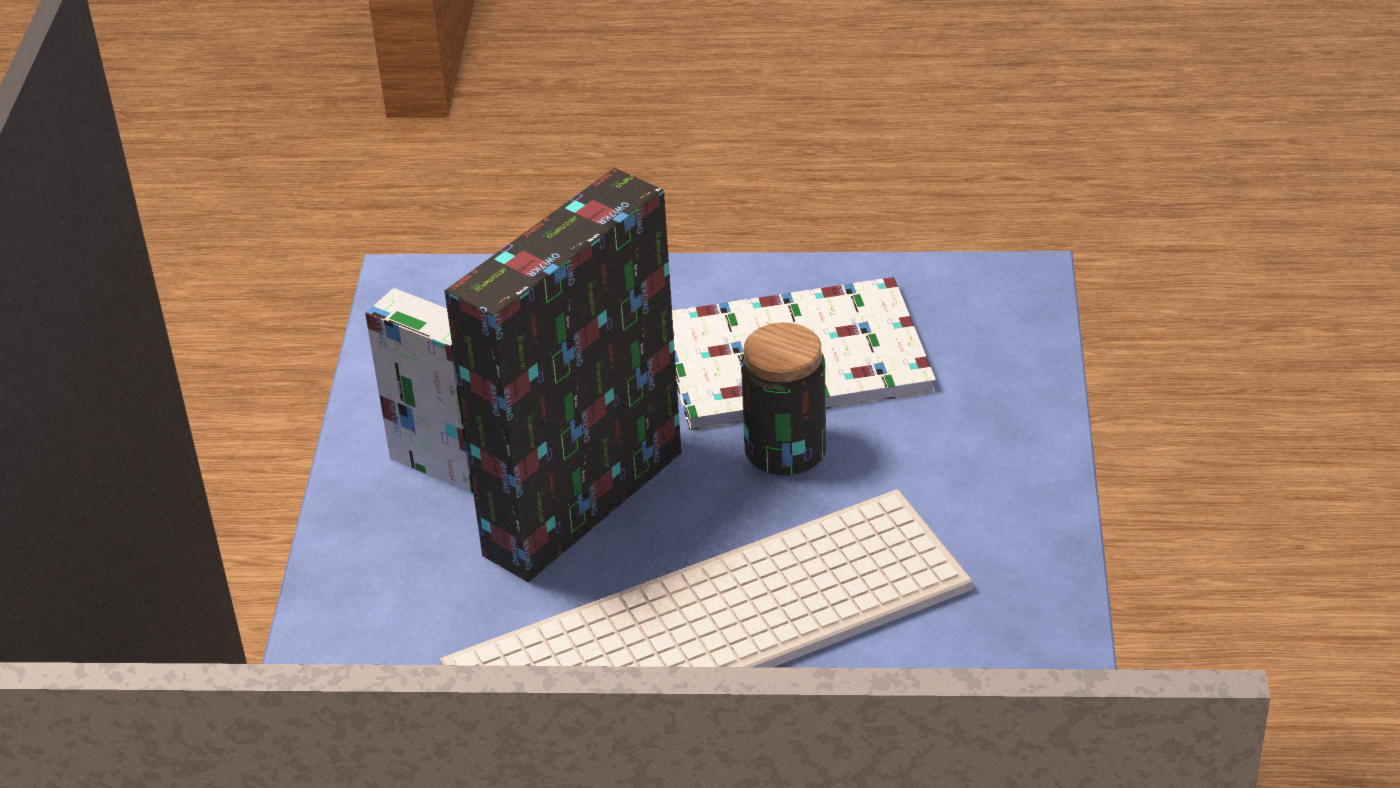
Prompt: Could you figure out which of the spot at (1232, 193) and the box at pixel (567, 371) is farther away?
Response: spot at (1232, 193)

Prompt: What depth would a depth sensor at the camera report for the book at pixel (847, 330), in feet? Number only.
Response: 7.6

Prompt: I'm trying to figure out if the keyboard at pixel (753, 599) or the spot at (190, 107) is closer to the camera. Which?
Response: keyboard at pixel (753, 599)

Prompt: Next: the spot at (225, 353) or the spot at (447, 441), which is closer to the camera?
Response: spot at (447, 441)

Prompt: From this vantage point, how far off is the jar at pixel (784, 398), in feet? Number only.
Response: 7.0

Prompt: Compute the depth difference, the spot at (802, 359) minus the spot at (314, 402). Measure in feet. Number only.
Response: -5.0

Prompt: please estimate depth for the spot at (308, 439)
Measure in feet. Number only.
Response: 11.8

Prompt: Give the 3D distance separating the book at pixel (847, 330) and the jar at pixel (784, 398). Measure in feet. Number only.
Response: 0.7

